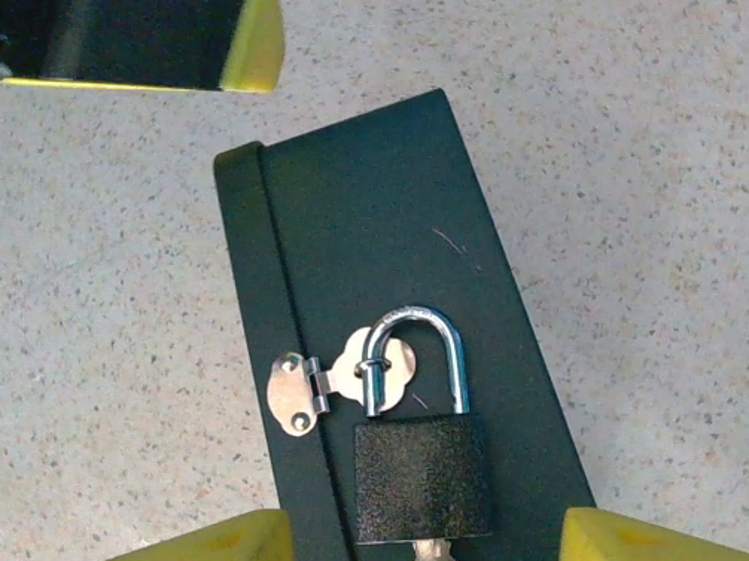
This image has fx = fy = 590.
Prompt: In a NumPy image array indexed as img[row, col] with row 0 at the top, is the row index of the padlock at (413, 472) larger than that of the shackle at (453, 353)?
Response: yes

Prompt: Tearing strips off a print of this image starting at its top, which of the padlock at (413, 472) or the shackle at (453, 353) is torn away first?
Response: the shackle

